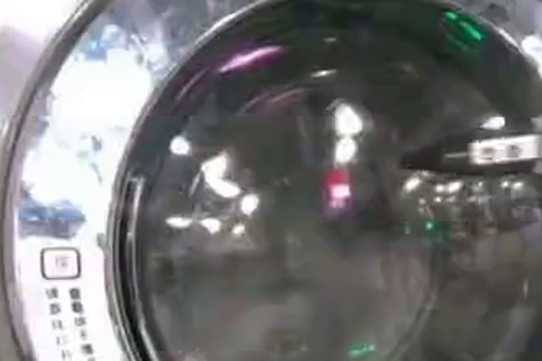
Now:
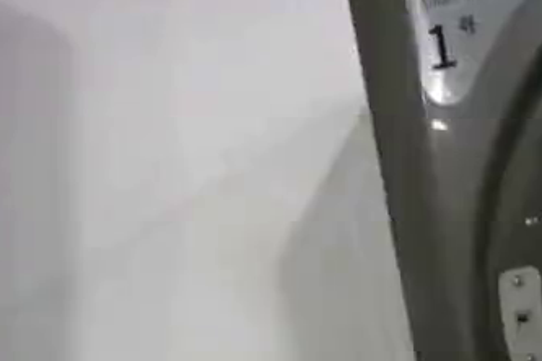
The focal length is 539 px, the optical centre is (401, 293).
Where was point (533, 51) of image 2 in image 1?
[65, 24]
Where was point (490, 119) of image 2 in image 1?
[16, 92]
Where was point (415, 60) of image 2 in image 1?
out of view
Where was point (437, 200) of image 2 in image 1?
out of view
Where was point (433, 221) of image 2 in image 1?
out of view
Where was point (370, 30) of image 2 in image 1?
out of view
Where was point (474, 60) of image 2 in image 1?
out of view
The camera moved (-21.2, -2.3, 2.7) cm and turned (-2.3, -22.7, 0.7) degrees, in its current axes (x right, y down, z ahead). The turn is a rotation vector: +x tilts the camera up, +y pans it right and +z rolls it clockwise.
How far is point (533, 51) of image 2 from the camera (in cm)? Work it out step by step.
In image 1: (65, 24)
Lens distortion: small
Without the rotation = (65, 24) rotated by (2.3, 22.7, -0.7) degrees = (307, 40)
Parallax in x = 307 - 533 = -226 px
Pixels from centre = 307 - 401 = -94 px
Depth = (focal length · move right - pixels from centre · move ahead) / parallax = (539 · (-21.2) - (-94) · 2.7) / (-226) = (-11426.8 - (-253.8)) / (-226) = -11173 / (-226) = 49.4 cm
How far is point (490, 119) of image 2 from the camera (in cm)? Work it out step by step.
In image 1: (16, 92)
Lens distortion: small
Without the rotation = (16, 92) rotated by (2.3, 22.7, -0.7) degrees = (273, 106)
Parallax in x = 273 - 490 = -217 px
Pixels from centre = 273 - 401 = -128 px
Depth = (focal length · move right - pixels from centre · move ahead) / parallax = (539 · (-21.2) - (-128) · 2.7) / (-217) = (-11426.8 - (-345.6)) / (-217) = -11081.2 / (-217) = 51.1 cm
